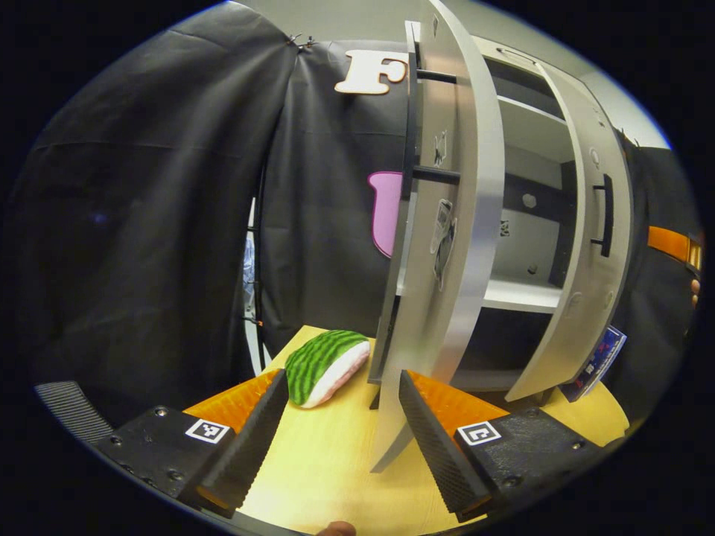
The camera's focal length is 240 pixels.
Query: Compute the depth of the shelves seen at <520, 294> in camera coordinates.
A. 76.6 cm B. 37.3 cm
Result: B.
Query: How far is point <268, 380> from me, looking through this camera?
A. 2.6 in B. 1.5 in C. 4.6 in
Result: C.
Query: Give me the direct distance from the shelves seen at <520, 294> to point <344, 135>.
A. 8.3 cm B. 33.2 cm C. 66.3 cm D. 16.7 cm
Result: C.
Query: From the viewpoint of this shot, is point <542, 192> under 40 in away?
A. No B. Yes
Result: B.
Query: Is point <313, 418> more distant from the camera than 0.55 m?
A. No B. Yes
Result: A.
